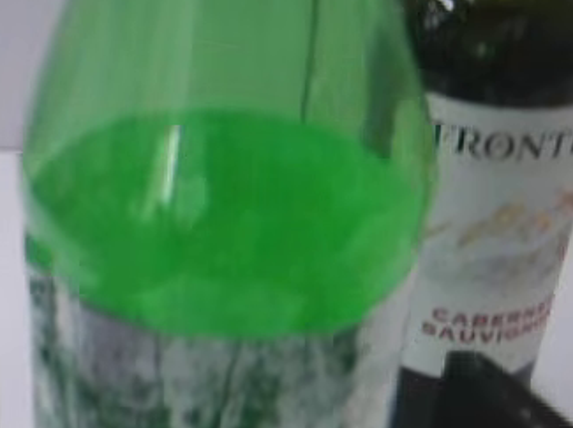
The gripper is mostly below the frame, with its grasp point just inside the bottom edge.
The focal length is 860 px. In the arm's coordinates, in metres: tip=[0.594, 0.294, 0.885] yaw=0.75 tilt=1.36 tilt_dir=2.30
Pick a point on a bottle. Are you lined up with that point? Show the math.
Bottle: at (515, 29)
Spot straight below the gripper: (213, 417)
Error right in the picture ≈ 0.070 m
Error up in the picture ≈ 0.108 m
Picture right, in the arm's axes = (cos(yaw), sin(yaw)) = (cos(0.75), sin(0.75)) = (0.732, 0.682)
Picture up, in the arm's axes = (-sin(yaw), cos(yaw)) = (-0.682, 0.732)
Move = error right · picture right + error up · picture up = 0.070 · (0.732, 0.682) + 0.108 · (-0.682, 0.732) = (-0.022, 0.127) m
Target = tip + move = (0.594, 0.294) + (-0.022, 0.127) = (0.572, 0.421) m
Length of the move = √((-0.022)² + 0.127²) = 0.129 m
Lined up (within 0.02 m)? 0.129 ≥ 0.02, so no
